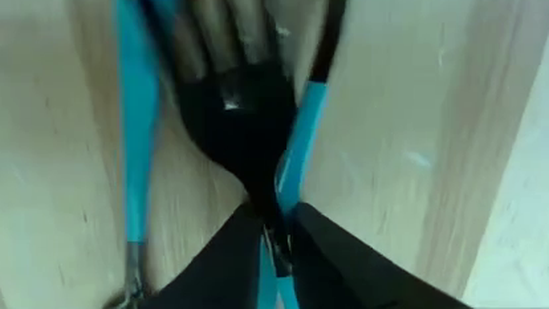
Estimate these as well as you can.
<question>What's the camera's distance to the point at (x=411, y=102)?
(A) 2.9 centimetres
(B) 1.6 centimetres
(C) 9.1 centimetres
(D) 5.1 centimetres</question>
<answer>(C)</answer>
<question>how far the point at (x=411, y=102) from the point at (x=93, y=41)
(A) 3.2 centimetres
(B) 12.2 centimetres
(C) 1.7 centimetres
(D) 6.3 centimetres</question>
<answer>(D)</answer>
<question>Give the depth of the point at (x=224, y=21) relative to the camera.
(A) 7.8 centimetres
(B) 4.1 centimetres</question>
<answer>(A)</answer>
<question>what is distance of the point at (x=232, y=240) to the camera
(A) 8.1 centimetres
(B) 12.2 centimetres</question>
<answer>(A)</answer>
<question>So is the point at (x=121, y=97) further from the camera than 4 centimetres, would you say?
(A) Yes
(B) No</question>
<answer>(A)</answer>
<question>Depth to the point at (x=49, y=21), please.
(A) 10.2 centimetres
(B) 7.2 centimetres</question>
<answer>(B)</answer>
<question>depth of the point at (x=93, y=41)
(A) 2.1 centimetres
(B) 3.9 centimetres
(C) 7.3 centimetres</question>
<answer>(C)</answer>
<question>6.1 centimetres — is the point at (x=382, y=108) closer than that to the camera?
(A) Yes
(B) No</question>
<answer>(B)</answer>
